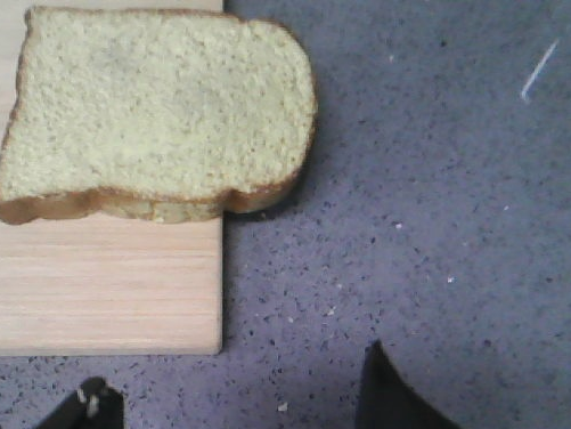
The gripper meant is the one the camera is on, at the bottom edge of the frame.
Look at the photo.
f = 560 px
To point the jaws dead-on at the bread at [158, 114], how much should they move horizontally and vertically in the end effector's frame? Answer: left: 3.5 centimetres; up: 4.3 centimetres
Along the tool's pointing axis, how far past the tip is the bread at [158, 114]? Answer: about 16.9 centimetres
